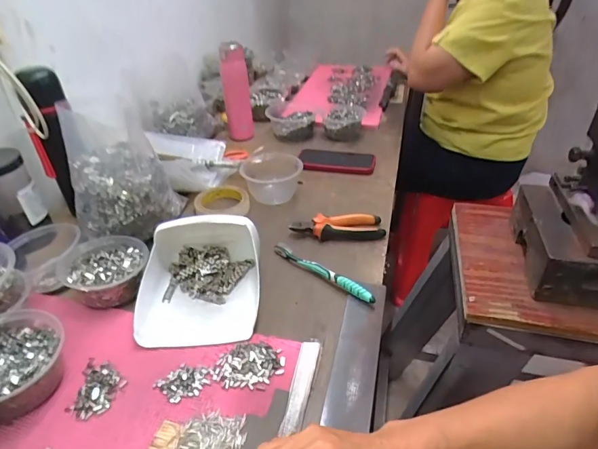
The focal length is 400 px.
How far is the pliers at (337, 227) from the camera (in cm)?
66.1
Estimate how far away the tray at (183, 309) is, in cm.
53.0
